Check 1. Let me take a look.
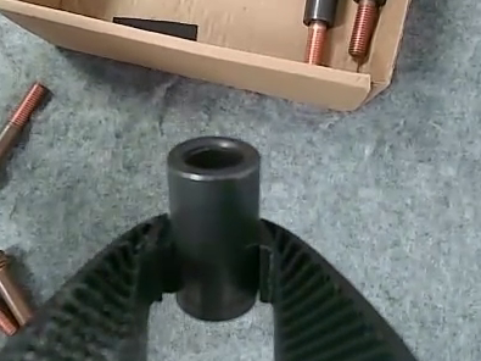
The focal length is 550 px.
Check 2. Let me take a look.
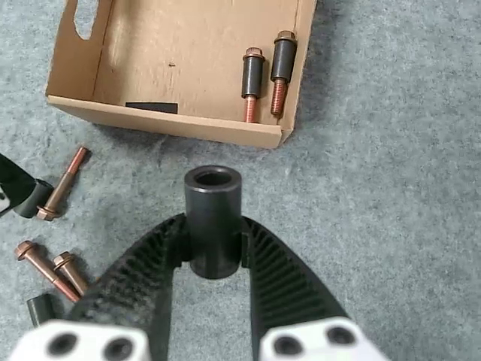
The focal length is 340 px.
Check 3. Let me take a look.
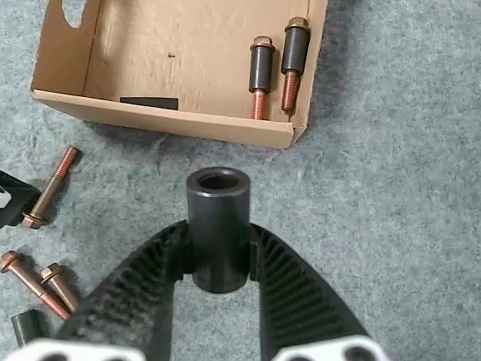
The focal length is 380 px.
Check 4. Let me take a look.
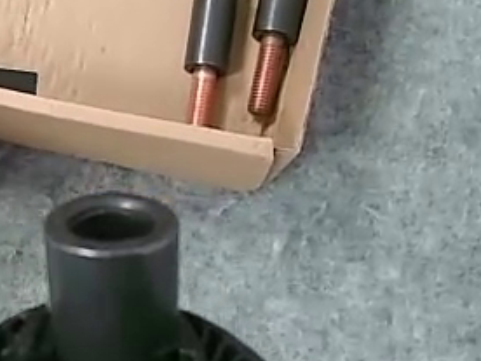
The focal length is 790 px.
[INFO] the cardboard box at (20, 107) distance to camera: 257 mm
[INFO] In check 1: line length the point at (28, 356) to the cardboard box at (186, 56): 197 mm
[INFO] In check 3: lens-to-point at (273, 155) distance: 315 mm
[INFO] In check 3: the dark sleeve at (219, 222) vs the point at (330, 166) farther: The point at (330, 166)
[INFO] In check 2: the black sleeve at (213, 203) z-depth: 118 mm
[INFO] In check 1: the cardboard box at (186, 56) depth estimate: 266 mm
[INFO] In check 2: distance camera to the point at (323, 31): 324 mm
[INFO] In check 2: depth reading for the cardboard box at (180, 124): 265 mm
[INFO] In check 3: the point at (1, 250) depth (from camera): 330 mm
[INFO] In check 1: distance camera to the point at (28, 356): 90 mm
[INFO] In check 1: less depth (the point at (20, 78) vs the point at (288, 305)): The point at (288, 305)
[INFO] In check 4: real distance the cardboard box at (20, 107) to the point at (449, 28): 184 mm
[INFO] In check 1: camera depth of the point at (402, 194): 307 mm
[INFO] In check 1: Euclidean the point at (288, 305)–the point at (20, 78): 277 mm
